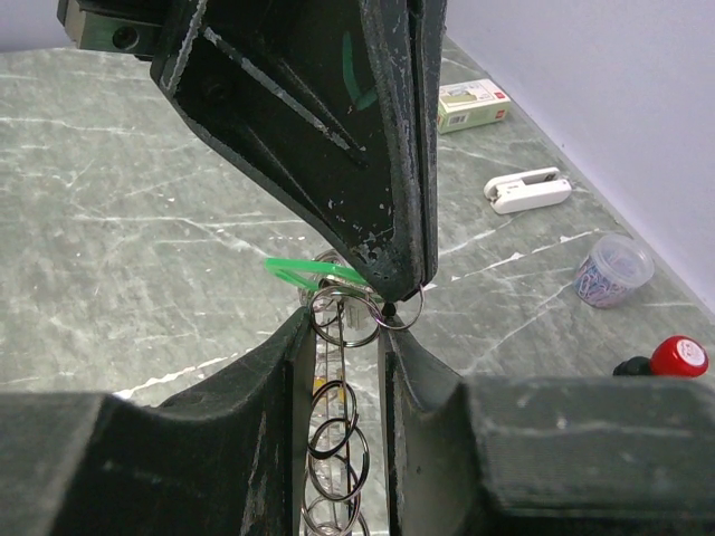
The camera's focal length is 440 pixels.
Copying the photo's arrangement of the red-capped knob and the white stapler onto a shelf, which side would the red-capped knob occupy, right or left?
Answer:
right
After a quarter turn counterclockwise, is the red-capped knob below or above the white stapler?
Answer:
above
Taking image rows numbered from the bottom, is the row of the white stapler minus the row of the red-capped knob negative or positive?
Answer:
positive
